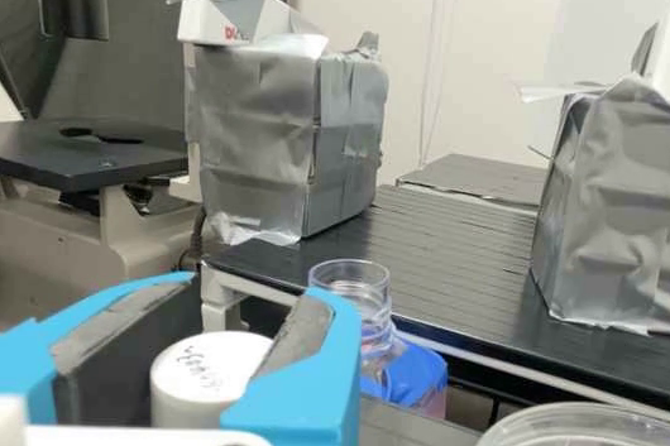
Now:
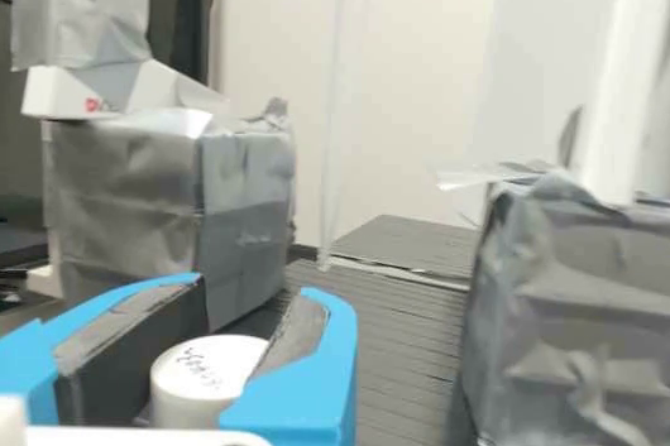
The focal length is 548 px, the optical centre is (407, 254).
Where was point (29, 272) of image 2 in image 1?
[171, 180]
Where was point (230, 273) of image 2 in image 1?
[336, 181]
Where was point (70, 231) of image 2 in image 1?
[209, 142]
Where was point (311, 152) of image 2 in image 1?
hidden
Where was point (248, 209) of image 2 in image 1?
[351, 126]
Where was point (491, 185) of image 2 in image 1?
[568, 97]
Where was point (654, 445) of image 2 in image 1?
out of view
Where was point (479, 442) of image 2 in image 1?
[549, 312]
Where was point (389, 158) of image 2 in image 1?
[457, 103]
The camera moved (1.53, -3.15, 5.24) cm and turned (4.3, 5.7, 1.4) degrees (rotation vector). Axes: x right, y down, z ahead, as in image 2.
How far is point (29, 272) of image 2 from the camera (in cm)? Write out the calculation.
Same point in image 1: (171, 180)
Lens distortion: too large to triangulate
Depth by eye ≈ 34.2 cm
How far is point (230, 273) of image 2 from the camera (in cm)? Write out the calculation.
Same point in image 1: (336, 181)
Lens distortion: small
Corrected for the turn = (336, 181) rotated by (-4.3, -5.7, -1.4) degrees = (279, 224)
Parallax in x = 279 − 230 = 49 px
Pixels from centre = 279 − 407 = -128 px
Depth = (focal length × move right − pixels from centre × move ahead) / parallax = (548 × 1.53 − (-128) × 5.24) / 49 = (838.44 − (-670.72)) / 49 = 1509.16 / 49 = 30.8 cm
